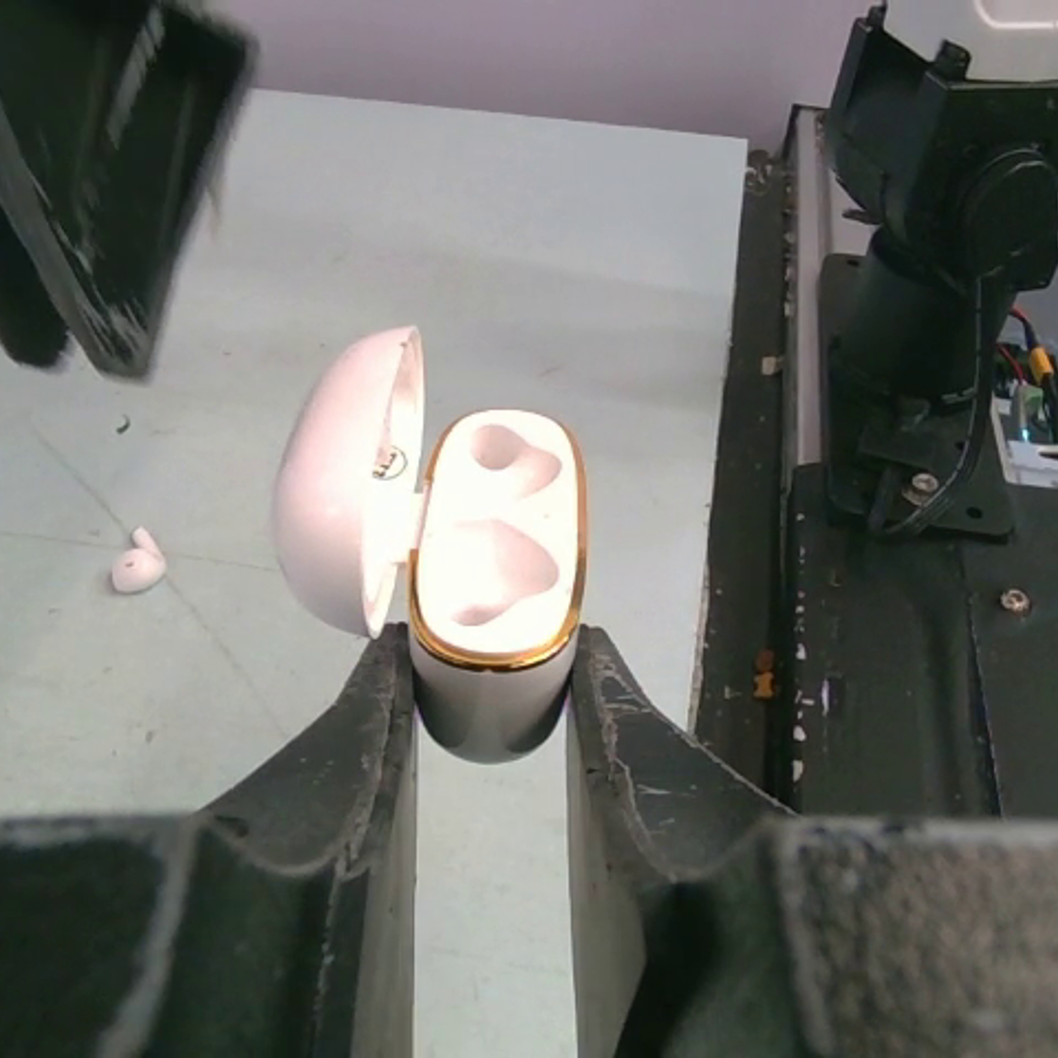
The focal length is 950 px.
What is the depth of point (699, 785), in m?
0.088
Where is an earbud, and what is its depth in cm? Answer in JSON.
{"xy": [142, 563], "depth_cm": 34.6}
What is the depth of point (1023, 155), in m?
0.309
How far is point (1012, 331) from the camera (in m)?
0.460
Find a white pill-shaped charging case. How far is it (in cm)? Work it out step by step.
Location: (479, 523)
Endpoints: (289, 445), (576, 635)
Span in pixels = √((576 − 289)² + (635 − 445)²) = 344 px
Physical span ≈ 4.2 cm
Distance from the camera = focal length × physical span ÷ span in pixels = 950 × 4.2 ÷ 344 = 11.6 cm
